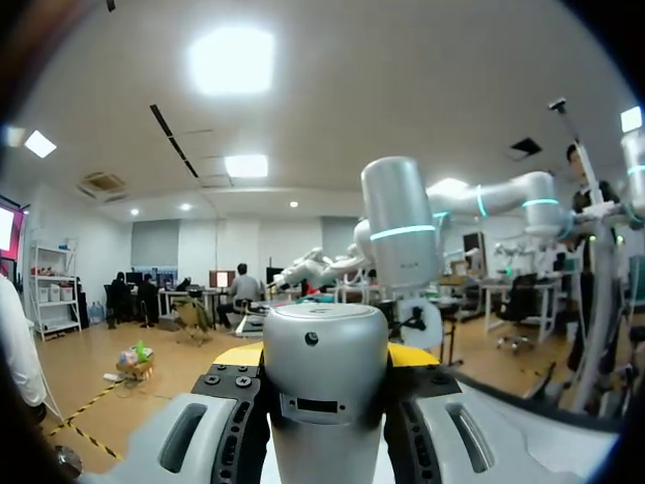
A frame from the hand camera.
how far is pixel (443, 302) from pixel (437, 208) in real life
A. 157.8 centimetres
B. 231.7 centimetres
A.
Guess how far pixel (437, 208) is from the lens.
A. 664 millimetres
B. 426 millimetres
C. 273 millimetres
A.
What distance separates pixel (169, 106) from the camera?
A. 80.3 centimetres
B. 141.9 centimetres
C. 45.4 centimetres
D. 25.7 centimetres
B.
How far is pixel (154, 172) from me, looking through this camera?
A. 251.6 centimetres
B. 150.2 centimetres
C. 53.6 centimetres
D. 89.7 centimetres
A.
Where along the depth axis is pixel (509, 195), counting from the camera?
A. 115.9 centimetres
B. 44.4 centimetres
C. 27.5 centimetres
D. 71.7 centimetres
B.
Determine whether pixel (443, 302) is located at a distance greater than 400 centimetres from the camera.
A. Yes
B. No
B.
